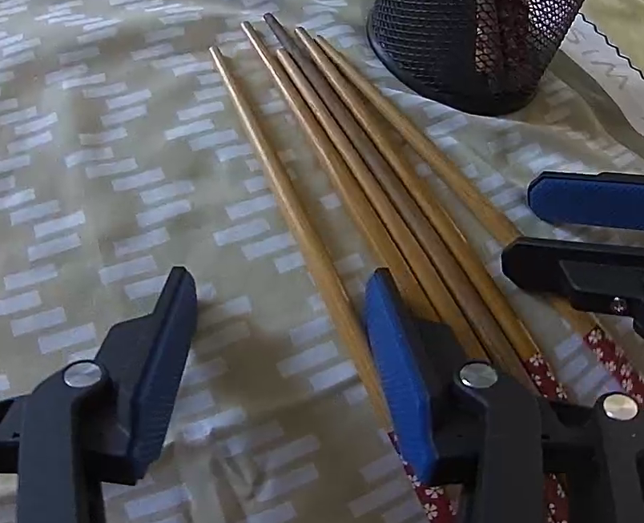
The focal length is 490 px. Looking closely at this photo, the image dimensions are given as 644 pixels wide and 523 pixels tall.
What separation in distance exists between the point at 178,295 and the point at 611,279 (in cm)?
10.8

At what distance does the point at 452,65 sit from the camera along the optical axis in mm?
161

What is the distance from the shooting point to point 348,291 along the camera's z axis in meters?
0.135

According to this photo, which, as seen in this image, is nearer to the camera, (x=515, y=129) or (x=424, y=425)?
(x=424, y=425)

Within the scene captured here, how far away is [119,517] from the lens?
3.85 inches

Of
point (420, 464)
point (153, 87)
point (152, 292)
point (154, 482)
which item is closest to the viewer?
point (420, 464)

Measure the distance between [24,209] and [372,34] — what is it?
14.5 centimetres

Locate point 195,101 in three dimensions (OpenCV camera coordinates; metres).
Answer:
(-0.042, -0.053, 0.155)

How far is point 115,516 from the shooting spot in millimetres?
98

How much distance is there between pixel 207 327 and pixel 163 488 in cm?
4.3

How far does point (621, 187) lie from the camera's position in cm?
13.6

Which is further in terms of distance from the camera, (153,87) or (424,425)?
(153,87)

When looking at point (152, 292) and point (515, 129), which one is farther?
point (515, 129)

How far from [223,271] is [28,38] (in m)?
0.123

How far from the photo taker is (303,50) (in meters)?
0.173

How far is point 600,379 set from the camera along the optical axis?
13.5 centimetres

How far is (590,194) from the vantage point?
143mm

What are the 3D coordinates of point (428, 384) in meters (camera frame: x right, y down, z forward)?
(0.018, 0.022, 0.083)

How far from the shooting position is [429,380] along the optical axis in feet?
0.274

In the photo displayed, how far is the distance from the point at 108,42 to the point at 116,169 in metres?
0.059

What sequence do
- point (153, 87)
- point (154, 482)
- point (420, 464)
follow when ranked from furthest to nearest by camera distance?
point (153, 87)
point (154, 482)
point (420, 464)

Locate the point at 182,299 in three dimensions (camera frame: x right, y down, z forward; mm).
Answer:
(-31, 9, 109)

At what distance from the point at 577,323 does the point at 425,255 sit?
57mm
